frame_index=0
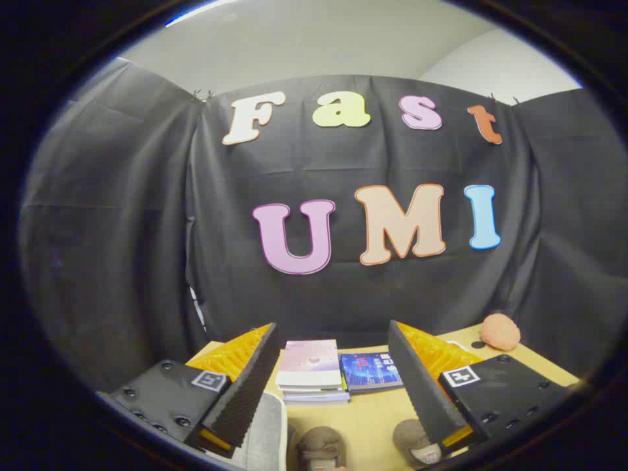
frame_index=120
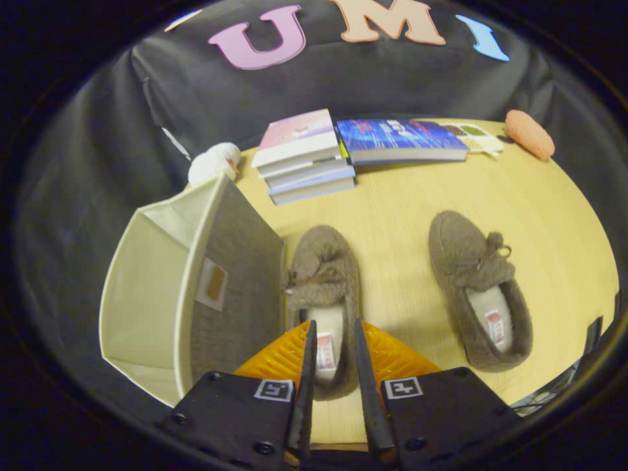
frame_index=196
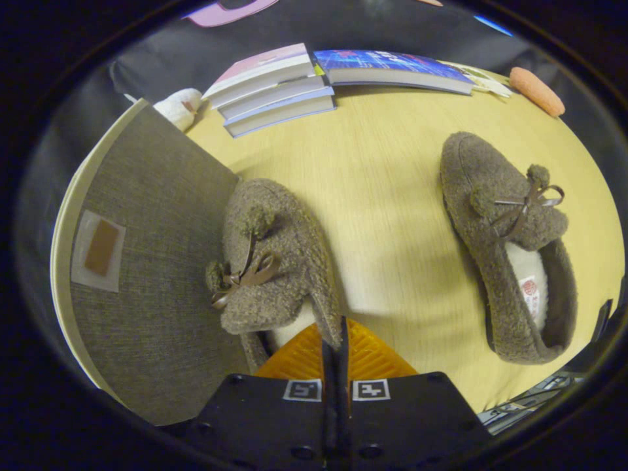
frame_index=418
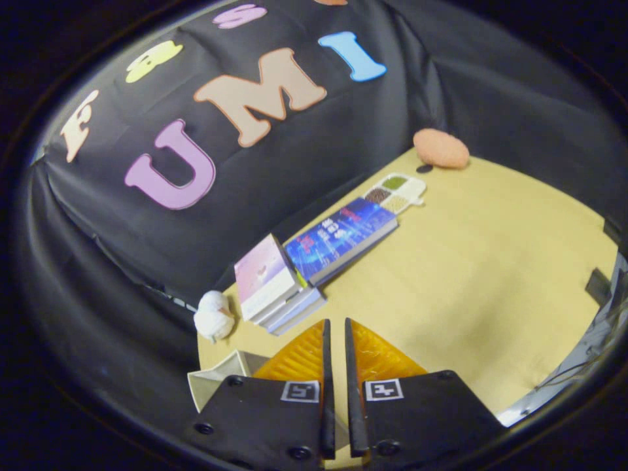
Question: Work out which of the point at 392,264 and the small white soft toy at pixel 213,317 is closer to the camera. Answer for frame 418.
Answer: the point at 392,264

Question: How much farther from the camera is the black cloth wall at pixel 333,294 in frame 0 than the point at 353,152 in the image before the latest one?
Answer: 564 mm

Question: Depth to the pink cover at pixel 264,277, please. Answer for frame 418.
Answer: ~488 mm

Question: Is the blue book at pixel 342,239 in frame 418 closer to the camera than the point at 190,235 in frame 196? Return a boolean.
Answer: false

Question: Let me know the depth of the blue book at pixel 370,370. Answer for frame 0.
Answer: ~429 mm

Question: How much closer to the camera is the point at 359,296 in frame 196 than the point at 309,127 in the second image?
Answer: 245 mm

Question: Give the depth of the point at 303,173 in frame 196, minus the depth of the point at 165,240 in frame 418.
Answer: -446 mm

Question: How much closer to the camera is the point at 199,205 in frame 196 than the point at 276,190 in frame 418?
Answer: 603 mm

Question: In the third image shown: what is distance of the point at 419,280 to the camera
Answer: ~164 mm

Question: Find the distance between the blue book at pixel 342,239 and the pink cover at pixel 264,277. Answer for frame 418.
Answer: ~214 mm

